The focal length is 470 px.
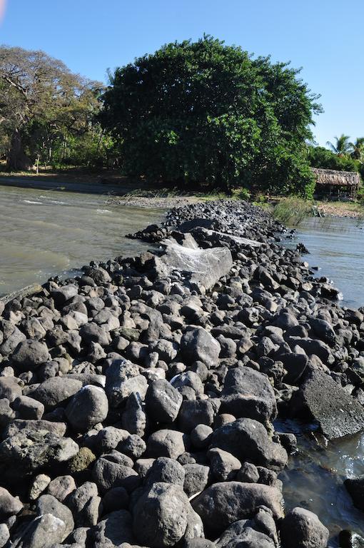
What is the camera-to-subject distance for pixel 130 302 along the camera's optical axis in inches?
230

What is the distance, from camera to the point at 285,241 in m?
16.2

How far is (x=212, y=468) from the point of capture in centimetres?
284

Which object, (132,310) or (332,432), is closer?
(332,432)

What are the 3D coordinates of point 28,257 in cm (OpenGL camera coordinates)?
(-280, 31, -850)

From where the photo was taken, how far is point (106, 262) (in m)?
8.67

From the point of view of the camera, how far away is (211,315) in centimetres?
583

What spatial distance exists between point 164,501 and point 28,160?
1596 inches

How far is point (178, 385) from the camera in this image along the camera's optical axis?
370 cm

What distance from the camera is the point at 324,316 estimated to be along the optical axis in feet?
20.6

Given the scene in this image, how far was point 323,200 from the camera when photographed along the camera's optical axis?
132 feet

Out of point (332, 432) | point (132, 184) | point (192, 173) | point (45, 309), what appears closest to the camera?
point (332, 432)

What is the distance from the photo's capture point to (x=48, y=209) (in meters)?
17.3

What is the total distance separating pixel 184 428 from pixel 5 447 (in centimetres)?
121

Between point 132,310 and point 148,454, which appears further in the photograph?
point 132,310

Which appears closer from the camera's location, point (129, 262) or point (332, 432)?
point (332, 432)

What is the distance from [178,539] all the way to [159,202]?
22.0 meters

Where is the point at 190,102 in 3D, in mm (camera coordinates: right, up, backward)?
(552, 10626, -28922)

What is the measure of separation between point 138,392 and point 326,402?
1.68 meters

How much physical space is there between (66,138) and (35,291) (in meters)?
36.1

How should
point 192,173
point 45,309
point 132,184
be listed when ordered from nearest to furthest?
point 45,309, point 192,173, point 132,184

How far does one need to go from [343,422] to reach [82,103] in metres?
37.6

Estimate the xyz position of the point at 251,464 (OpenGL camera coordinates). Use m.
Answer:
(0.43, -1.18, -2.89)
